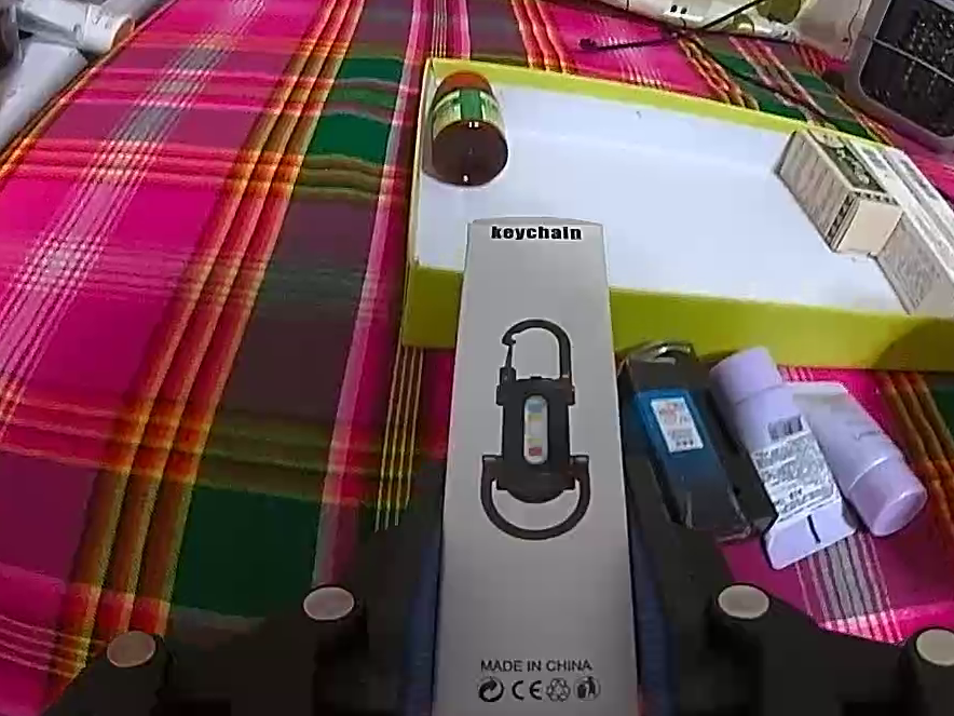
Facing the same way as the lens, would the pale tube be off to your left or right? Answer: right
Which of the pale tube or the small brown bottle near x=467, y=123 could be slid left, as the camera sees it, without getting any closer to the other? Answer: the small brown bottle
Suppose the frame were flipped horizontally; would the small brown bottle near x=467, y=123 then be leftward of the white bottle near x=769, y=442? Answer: no
